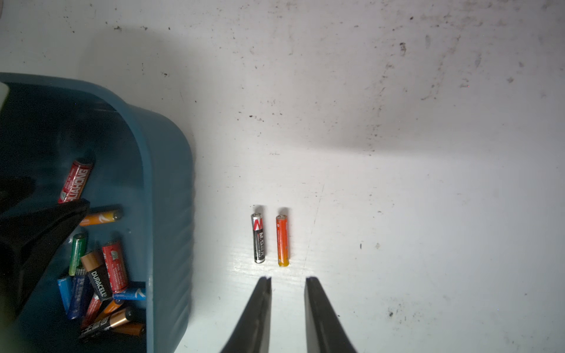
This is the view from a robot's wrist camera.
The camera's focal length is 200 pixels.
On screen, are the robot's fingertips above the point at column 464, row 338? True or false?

True.

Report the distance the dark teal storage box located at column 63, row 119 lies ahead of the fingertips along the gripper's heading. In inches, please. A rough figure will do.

Approx. 5 inches.

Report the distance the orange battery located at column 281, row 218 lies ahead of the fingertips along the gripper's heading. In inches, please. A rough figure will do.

Approx. 3 inches.

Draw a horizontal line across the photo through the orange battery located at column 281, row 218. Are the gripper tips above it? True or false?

False.

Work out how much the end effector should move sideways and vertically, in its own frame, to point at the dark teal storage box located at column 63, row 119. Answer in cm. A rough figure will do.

Left by 21 centimetres and up by 5 centimetres.

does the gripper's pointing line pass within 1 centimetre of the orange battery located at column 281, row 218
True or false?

False.

